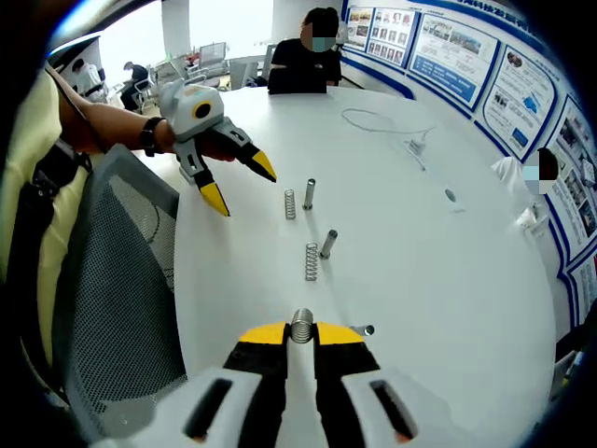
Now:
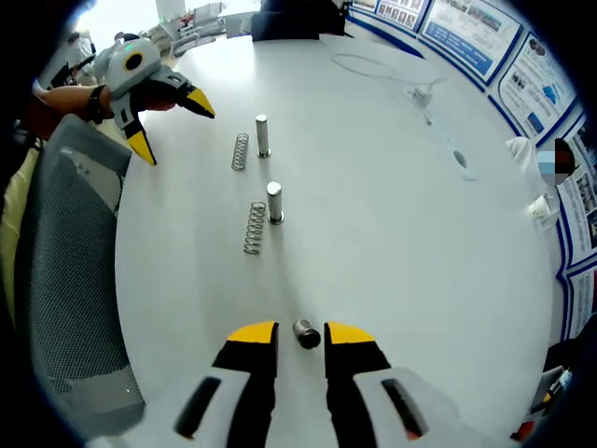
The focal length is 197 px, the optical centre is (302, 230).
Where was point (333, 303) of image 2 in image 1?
[371, 311]
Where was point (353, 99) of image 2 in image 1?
[364, 156]
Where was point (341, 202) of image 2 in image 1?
[368, 241]
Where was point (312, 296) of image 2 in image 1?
[356, 307]
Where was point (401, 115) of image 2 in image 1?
[402, 166]
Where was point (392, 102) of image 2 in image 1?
[394, 155]
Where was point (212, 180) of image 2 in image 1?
[270, 226]
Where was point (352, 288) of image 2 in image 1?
[382, 300]
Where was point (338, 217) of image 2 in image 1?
[367, 251]
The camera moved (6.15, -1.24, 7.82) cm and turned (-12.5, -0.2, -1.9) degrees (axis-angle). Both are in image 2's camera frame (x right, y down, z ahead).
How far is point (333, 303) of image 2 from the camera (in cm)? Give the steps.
Match in image 1: (371, 311)
Lens distortion: too large to triangulate
Estimated depth: about 18.0 cm
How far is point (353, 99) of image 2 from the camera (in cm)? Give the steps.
Match in image 1: (364, 156)
Lens distortion: too large to triangulate
Estimated depth: about 29.2 cm
